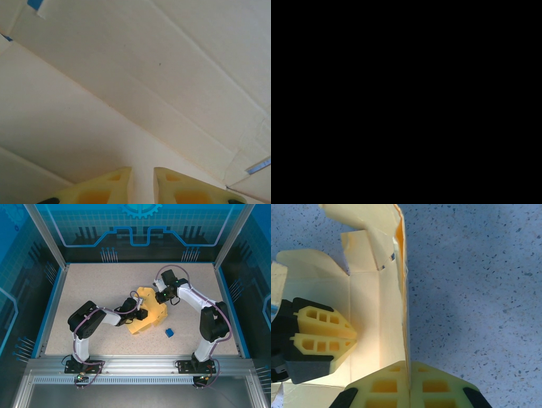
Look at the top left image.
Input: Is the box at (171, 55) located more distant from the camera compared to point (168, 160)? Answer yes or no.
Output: No.
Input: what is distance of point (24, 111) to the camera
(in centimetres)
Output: 8.4 cm.
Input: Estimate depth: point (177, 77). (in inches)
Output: 3.9 in.
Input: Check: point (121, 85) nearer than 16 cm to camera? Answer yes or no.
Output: Yes.
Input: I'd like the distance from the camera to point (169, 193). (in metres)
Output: 0.066 m.
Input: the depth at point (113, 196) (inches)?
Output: 2.6 in.
